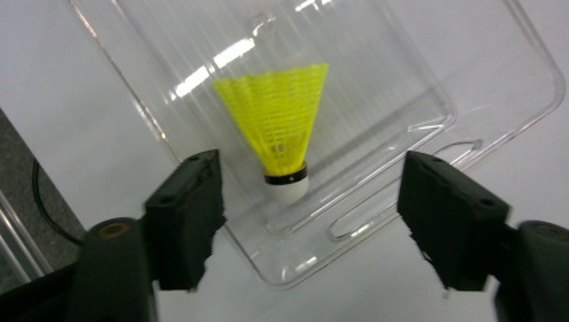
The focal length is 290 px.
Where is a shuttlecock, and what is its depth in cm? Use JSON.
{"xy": [271, 99], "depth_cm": 15.5}
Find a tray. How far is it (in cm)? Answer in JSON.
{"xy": [443, 82], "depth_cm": 19.4}
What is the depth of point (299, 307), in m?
0.20
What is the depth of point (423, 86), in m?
0.19
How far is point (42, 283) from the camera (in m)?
0.06
